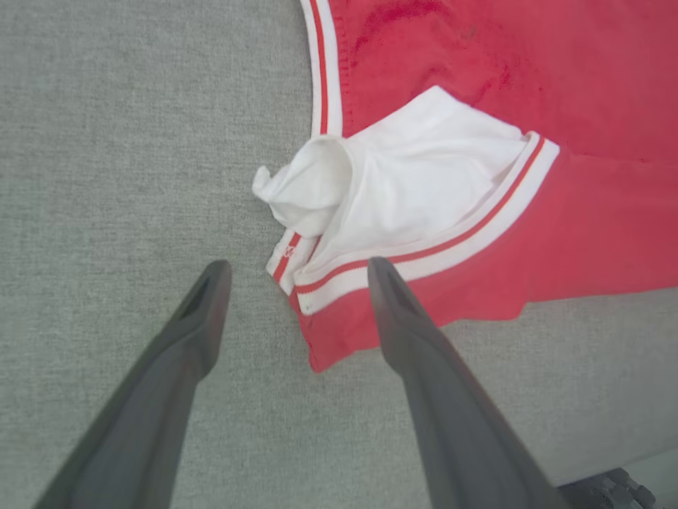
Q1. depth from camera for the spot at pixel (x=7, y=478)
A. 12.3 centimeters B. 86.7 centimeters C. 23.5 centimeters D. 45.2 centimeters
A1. A

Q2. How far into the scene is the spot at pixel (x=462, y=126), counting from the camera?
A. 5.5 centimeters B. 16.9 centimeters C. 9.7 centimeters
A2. B

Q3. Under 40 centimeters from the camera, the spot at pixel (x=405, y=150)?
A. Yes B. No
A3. A

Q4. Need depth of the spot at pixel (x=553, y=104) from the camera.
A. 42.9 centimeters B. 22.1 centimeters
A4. B

